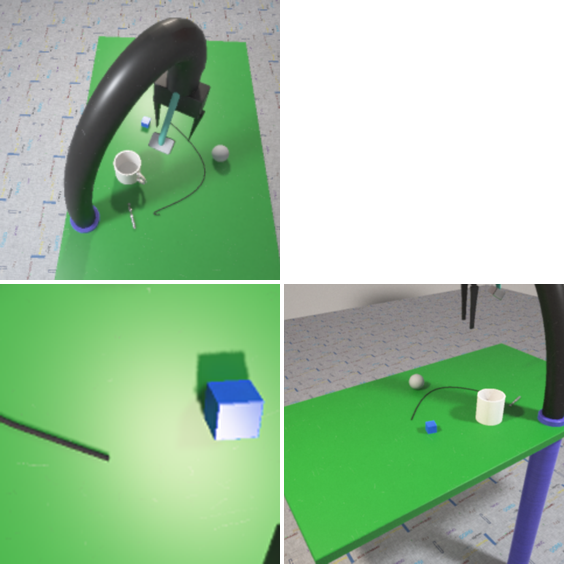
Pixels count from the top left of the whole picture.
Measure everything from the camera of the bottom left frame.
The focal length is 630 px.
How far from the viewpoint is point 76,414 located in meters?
0.423

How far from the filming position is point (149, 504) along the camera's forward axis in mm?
479

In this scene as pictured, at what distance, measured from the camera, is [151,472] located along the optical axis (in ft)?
1.516

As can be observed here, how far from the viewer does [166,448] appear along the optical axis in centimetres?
45.2
